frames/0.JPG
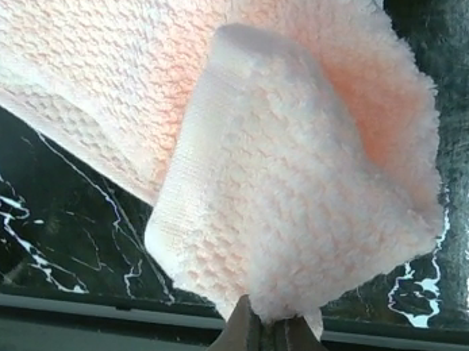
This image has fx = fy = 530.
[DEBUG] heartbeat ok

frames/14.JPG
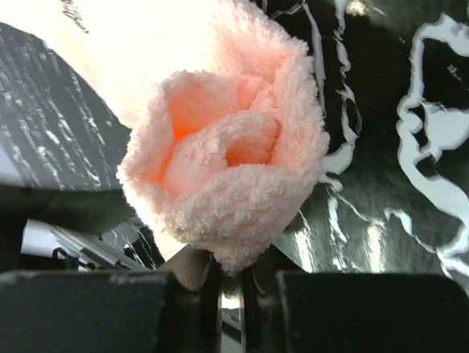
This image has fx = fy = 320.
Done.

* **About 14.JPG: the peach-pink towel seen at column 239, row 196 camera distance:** 8.9 centimetres
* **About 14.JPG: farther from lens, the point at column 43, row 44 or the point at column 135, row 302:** the point at column 43, row 44
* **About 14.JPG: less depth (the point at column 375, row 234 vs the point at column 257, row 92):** the point at column 257, row 92
